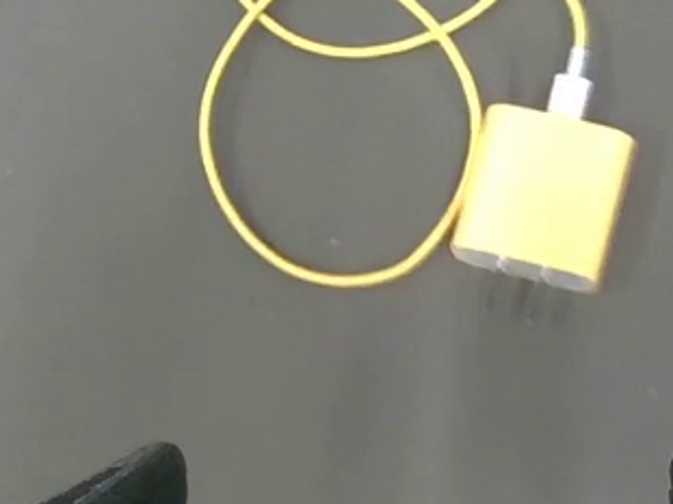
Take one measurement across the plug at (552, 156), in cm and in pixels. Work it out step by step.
Real span ~ 7.1 cm
Edges: (521, 277), (581, 49)
Span in the image = sqrt((581 - 521)**2 + (277 - 49)**2) = 236 px
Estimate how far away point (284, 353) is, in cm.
26.1
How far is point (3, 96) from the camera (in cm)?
27.9
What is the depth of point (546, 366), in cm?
25.3
